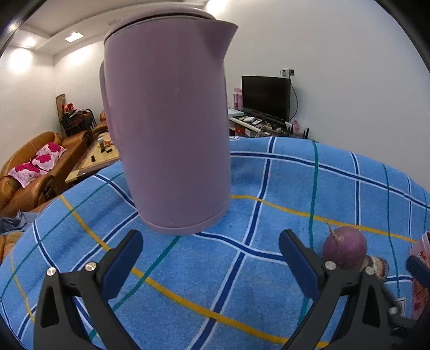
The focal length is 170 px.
The camera's distance to the blue checked cloth near 268,194 comes out to 8.9 inches.
Straight-line distance, the point at 281,130 to the lilac kettle near 168,121: 59.1 inches.
The estimated depth of the point at 253,224 from the camera is 7.4 inches.
